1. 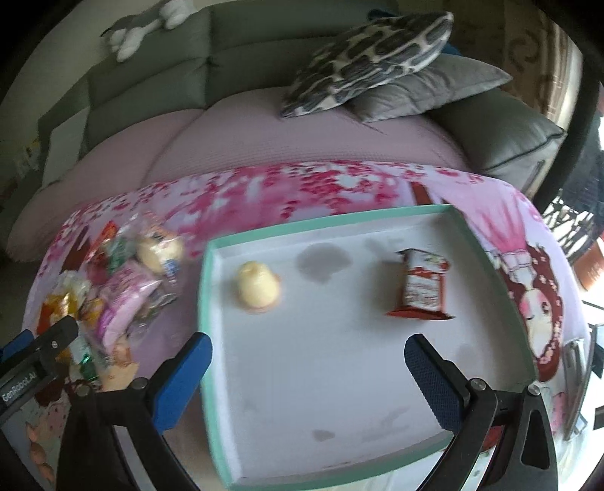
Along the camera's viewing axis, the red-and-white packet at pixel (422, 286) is one hundred eighty-nine millimetres out.
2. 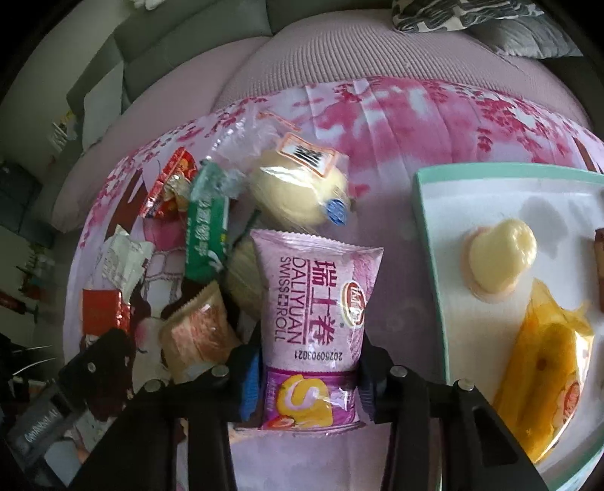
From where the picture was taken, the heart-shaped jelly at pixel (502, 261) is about eighty-four millimetres away.
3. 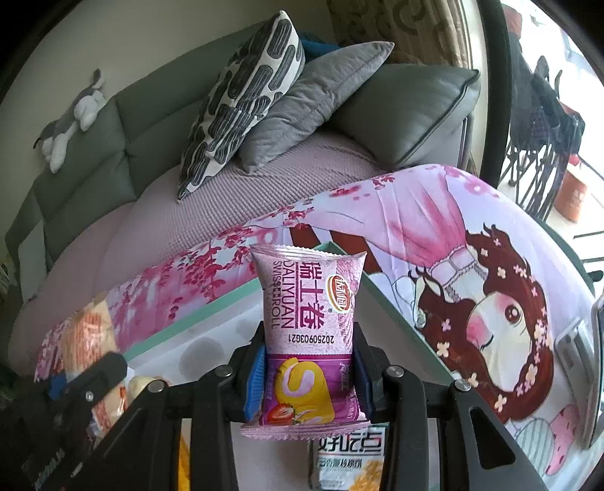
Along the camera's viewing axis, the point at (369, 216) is two hundred eighty millimetres out.
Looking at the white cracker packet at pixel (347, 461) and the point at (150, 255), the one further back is the point at (150, 255).
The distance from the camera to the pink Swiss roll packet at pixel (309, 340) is ninety-three millimetres.
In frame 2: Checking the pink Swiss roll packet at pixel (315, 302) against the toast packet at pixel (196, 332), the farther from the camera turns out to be the toast packet.
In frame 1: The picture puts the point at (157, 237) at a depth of two hundred nine millimetres.
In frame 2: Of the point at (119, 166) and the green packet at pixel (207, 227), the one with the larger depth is the point at (119, 166).
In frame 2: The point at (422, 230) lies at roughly one hundred fourteen millimetres from the camera.
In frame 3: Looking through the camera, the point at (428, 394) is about sixty-eight millimetres away.
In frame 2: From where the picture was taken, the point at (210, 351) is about one hundred twenty-two millimetres away.
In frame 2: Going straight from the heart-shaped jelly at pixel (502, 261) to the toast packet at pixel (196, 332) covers one hundred seventy-one millimetres.
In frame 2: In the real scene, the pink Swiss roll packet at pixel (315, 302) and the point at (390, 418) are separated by fifty-three millimetres, point to point.
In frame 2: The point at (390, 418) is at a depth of sixty-five millimetres.
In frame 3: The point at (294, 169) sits three hundred ninety-seven millimetres from the camera.
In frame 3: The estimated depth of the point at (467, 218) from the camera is two hundred thirty-nine millimetres.
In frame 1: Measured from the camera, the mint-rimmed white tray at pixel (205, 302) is one hundred ninety-five millimetres away.
